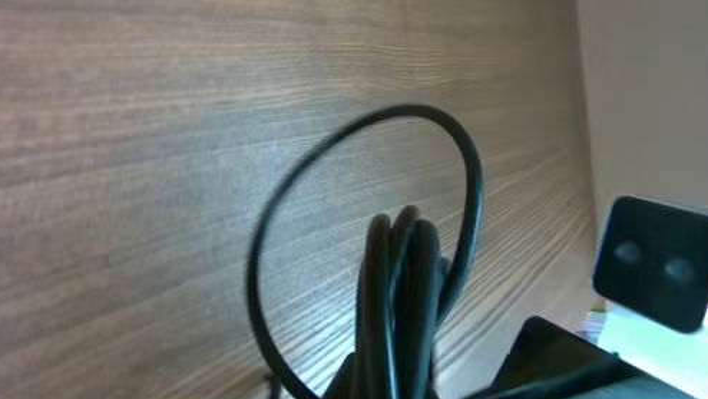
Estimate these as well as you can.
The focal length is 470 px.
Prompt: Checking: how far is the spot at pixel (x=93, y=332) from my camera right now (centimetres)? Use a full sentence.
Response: The camera is separated from the spot at pixel (x=93, y=332) by 21.2 cm.

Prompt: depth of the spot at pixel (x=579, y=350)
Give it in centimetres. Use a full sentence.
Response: The estimated depth of the spot at pixel (x=579, y=350) from the camera is 14.9 cm.

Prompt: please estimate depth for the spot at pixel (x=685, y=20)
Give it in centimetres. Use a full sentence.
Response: Looking through the camera, the spot at pixel (x=685, y=20) is about 62.0 cm away.

